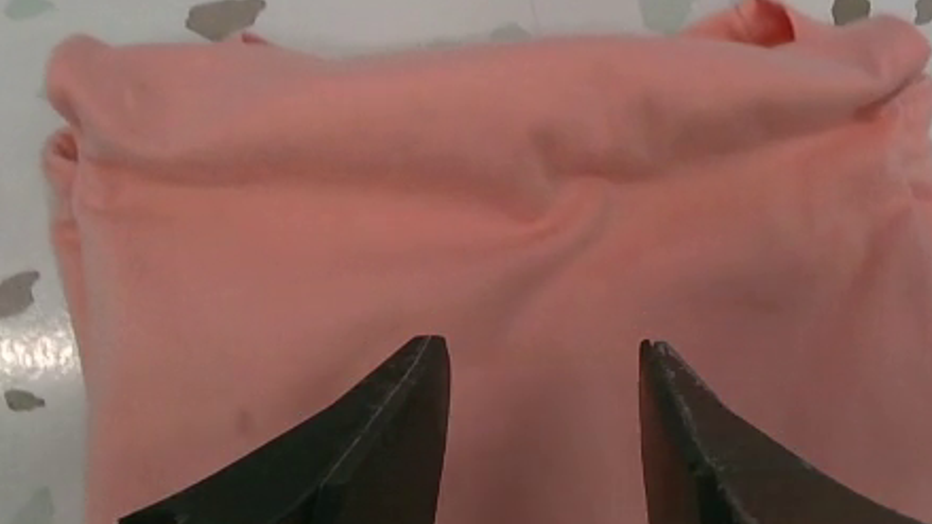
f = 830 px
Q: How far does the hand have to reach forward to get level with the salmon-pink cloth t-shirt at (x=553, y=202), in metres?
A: About 0.063 m along the axis.
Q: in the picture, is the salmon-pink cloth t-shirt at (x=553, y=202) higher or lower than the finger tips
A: The salmon-pink cloth t-shirt at (x=553, y=202) is higher in the picture.
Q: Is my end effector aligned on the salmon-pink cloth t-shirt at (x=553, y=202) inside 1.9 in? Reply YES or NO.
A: YES
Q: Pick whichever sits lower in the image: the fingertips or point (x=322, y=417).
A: In the image, point (x=322, y=417) appears lower than the fingertips.
